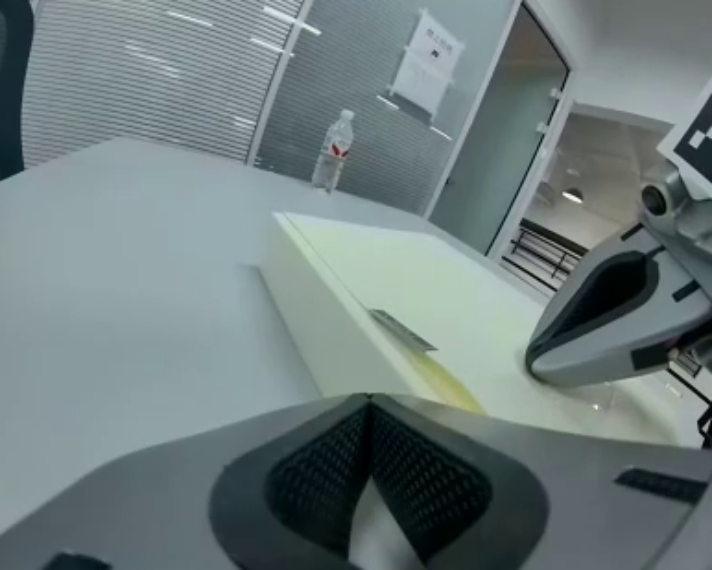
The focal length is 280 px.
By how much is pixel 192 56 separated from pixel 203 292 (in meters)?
1.17

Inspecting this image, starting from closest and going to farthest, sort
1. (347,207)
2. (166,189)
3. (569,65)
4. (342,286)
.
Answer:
(342,286) → (166,189) → (347,207) → (569,65)

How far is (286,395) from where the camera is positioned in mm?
141

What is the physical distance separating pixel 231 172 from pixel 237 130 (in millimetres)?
643

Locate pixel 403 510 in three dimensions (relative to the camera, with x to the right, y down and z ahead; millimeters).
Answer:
(16, 81, 85)

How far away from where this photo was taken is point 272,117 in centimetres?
104.2

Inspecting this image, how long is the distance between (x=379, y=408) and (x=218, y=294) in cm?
14.7

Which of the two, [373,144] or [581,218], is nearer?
[373,144]

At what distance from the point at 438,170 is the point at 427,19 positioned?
0.84 metres

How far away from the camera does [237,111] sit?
0.96 meters

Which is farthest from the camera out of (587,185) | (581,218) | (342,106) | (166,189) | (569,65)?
(581,218)

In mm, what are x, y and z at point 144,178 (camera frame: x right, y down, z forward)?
(-312, -150, 338)

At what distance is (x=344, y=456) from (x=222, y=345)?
3.92 inches

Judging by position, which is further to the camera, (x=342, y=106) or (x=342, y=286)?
(x=342, y=106)

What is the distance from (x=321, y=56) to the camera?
967 millimetres

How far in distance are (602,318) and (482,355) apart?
68 mm

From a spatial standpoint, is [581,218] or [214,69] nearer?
[214,69]

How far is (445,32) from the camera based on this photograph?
41.98 inches

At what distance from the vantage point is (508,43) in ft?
4.34

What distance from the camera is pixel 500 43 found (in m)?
1.19

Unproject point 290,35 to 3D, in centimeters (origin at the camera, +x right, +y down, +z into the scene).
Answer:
(-28.1, -99.9, 86.6)

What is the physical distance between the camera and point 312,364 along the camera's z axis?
170 millimetres

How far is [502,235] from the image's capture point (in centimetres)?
210.3
